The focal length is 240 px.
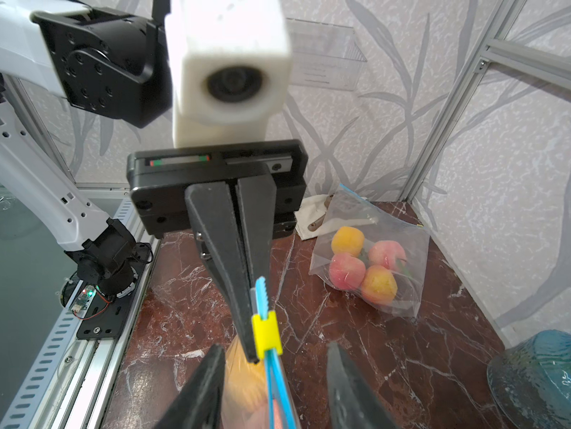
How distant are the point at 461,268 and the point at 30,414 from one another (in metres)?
0.88

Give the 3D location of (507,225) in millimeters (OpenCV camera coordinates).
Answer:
(462, 20, 526)

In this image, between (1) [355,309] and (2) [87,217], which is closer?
(2) [87,217]

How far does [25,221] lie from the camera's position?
548mm

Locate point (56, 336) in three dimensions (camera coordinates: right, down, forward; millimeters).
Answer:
(-397, 196, 393)

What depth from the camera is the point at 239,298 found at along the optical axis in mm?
108

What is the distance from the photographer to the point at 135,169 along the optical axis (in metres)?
0.12

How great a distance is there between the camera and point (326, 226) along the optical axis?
650 mm

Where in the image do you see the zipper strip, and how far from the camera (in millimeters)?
(261, 294), 108 millimeters

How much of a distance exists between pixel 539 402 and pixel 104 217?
0.71 meters

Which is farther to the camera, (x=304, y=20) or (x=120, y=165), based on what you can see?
(x=120, y=165)

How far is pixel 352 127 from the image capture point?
656mm

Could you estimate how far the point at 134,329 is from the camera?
41.9cm

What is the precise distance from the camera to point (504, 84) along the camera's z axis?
52.8 centimetres

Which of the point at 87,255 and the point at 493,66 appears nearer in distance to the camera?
the point at 87,255

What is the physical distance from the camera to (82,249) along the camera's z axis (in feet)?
1.15

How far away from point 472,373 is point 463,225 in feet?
1.04

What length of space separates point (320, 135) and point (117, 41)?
548mm
